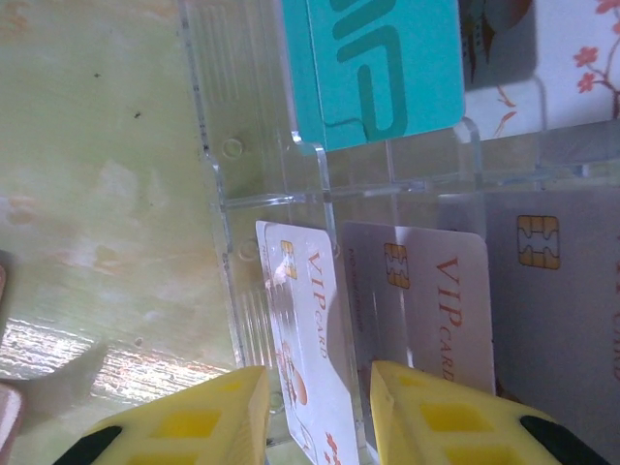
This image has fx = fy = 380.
Operator: To shift a zoomed-in viewing window from the teal card at (378,68) over to the white VIP card at (554,241), would the window move left or right?
A. right B. left
Robot: A
Operator: Suppose the picture is rotated 180 degrees. Which side of the gripper would the white VIP card at (554,241) then be on, left or right?
A. right B. left
Robot: B
